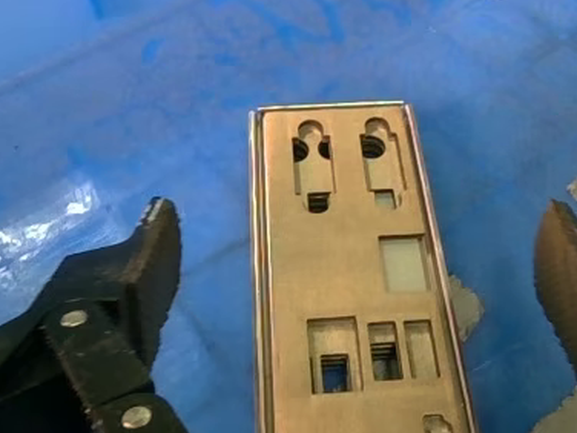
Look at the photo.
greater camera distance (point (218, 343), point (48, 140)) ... Point (48, 140)
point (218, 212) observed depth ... 210 millimetres
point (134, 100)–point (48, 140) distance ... 32 millimetres
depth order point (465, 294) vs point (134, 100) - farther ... Point (134, 100)
